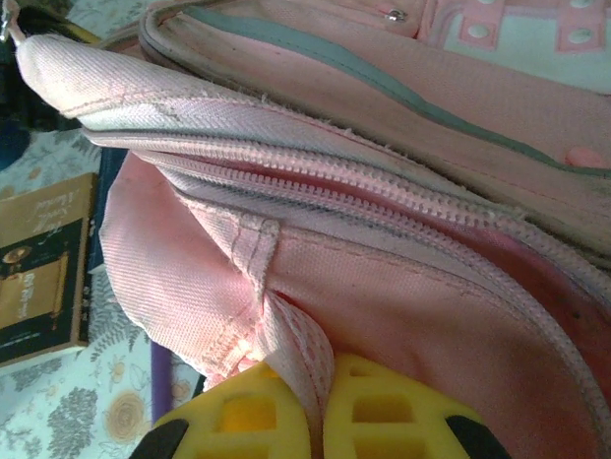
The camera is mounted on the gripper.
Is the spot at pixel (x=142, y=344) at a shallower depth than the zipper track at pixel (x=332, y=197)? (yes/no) No
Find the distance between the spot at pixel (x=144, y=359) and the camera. 35 centimeters
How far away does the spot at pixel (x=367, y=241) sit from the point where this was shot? 8 centimeters
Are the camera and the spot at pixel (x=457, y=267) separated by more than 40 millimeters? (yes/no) Yes
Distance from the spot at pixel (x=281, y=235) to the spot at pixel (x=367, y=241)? 2 centimeters
